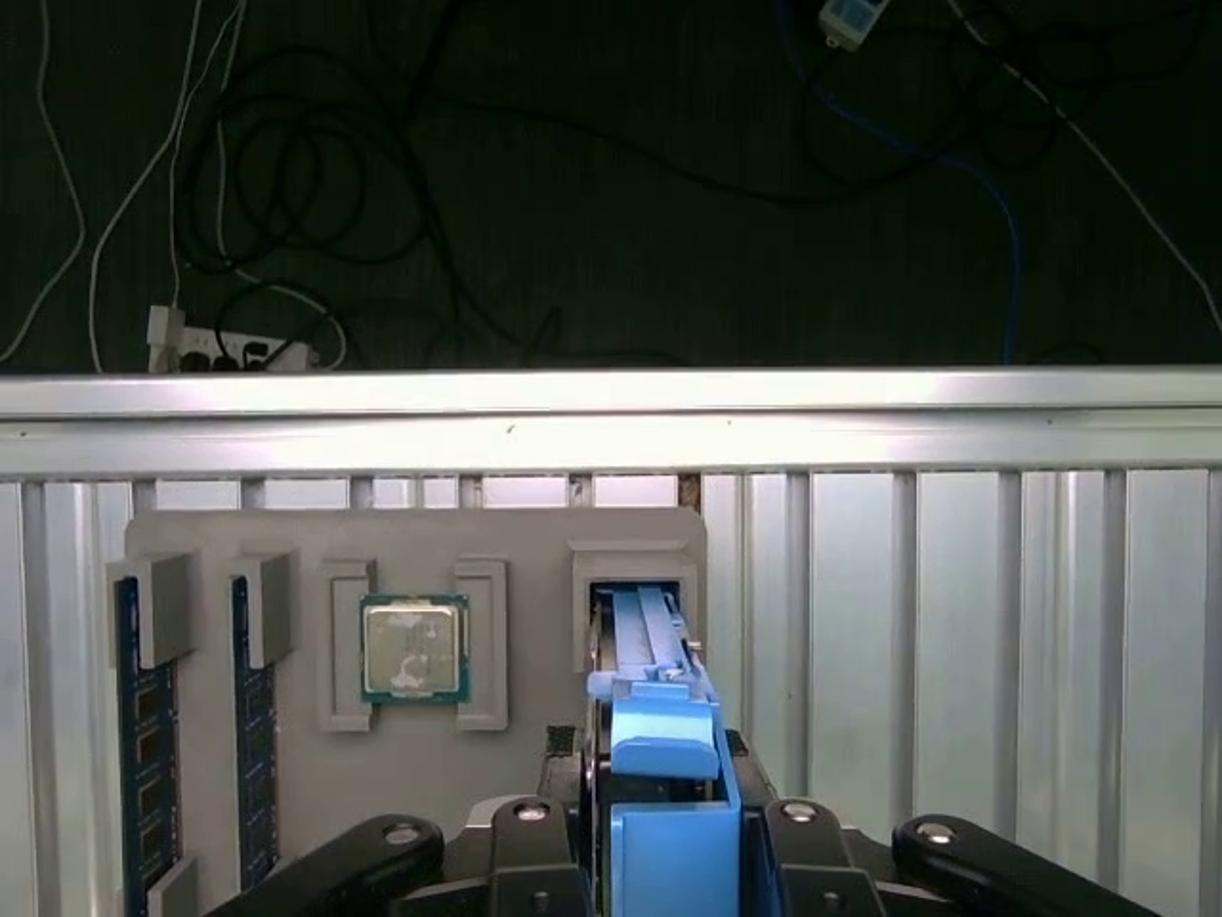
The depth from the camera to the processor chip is 257 millimeters.
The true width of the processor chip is 34 millimeters.
